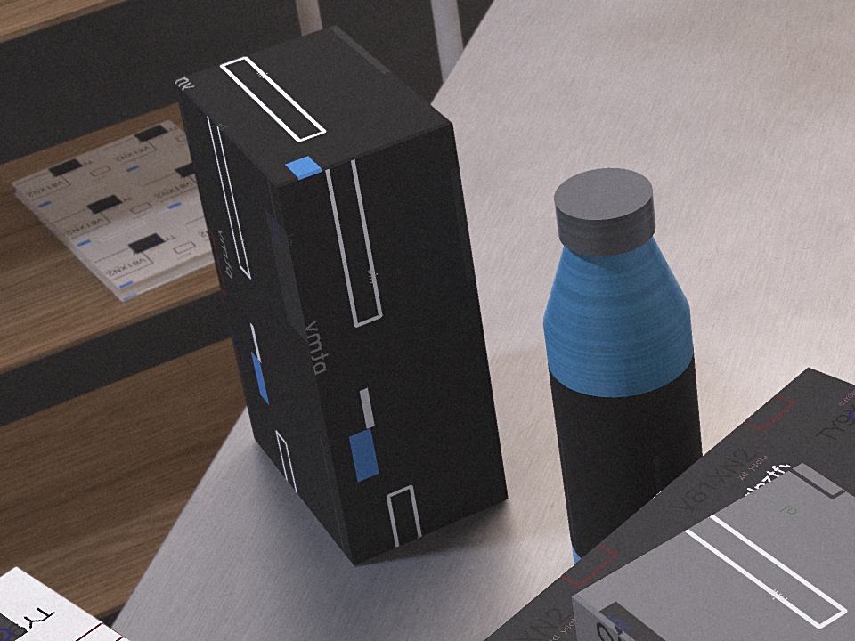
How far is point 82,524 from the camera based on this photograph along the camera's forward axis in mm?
1943

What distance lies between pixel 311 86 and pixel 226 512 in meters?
0.167

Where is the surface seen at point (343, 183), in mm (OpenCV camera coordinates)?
(-27, -43, 700)

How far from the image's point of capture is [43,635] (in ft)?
1.679

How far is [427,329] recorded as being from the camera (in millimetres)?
742

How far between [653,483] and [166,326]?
1526 millimetres

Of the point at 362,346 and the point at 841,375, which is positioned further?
the point at 841,375

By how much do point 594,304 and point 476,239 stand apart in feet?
0.883

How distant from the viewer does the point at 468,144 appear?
1.011 metres

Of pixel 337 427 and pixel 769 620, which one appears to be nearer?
pixel 769 620

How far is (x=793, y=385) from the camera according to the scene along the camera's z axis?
66.5cm

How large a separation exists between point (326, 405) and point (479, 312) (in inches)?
2.40

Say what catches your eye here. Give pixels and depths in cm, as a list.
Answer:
- box (347, 287): 71.9 cm

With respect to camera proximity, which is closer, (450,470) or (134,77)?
(450,470)

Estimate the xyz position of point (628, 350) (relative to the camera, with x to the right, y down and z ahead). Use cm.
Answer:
(6.1, 0.9, 68.0)

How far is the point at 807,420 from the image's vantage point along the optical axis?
65.0 centimetres

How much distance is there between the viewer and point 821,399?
657 millimetres

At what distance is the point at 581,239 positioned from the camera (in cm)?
66.9
